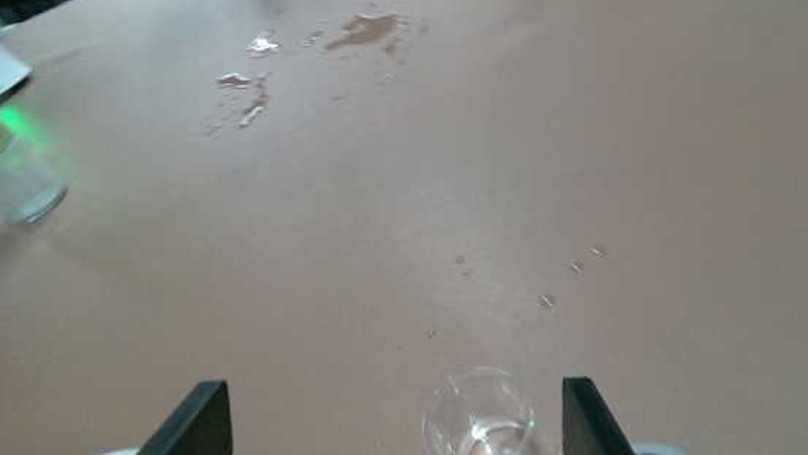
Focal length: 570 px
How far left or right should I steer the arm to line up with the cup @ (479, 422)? 1.4 inches right.
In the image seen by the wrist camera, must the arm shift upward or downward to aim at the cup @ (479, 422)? Down.
